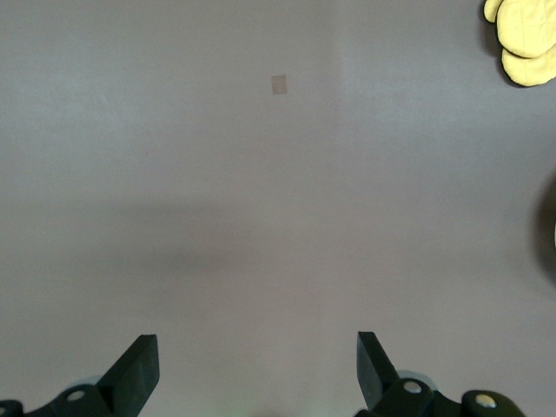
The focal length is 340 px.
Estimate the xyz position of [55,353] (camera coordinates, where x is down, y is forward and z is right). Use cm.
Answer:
(27.5, 65.2, -44.1)

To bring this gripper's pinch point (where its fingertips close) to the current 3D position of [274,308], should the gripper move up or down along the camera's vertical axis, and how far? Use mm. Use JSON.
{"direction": "down", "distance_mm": 115}

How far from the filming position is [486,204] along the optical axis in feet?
1.871

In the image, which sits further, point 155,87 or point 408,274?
point 408,274

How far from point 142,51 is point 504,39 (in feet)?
1.834

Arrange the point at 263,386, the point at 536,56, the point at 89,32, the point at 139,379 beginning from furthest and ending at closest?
the point at 263,386, the point at 89,32, the point at 536,56, the point at 139,379

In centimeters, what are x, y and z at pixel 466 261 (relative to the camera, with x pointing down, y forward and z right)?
(8.8, 59.1, 32.9)

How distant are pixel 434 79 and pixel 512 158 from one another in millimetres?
186

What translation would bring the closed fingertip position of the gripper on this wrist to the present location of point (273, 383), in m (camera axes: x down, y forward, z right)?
(0.270, 0.486, -0.004)

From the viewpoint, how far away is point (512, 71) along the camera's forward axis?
0.516 metres

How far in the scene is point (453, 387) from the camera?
2.099 ft

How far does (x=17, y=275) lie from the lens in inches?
24.53

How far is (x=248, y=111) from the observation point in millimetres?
553

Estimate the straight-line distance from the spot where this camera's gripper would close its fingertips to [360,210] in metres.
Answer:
0.445

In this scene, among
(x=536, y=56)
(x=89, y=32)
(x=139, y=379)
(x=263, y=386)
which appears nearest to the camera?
(x=139, y=379)

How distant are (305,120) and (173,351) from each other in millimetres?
494

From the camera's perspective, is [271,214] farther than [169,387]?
No

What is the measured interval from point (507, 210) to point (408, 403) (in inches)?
23.38

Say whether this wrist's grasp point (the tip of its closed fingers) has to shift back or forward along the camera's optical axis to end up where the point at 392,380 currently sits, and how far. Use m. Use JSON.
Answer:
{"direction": "back", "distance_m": 0.052}

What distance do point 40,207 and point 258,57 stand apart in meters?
0.464

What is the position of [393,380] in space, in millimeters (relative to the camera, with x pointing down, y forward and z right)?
(56, 112, 38)

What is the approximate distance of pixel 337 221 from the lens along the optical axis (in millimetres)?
583

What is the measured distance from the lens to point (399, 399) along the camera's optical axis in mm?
98

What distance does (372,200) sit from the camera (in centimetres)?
57.5

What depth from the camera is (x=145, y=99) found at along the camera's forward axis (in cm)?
55.5

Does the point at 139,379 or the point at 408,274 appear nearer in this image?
the point at 139,379

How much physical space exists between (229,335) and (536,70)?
67.4cm
